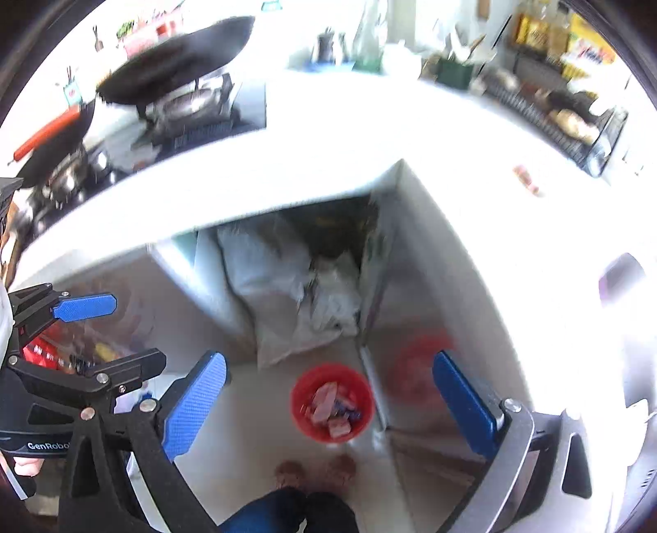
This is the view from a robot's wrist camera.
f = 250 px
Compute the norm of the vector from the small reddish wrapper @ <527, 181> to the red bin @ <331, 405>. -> approx. 74.6 centimeters
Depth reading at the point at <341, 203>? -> approx. 53.1 centimeters
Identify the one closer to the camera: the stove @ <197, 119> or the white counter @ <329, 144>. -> the white counter
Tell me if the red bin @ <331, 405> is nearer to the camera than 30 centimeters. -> no
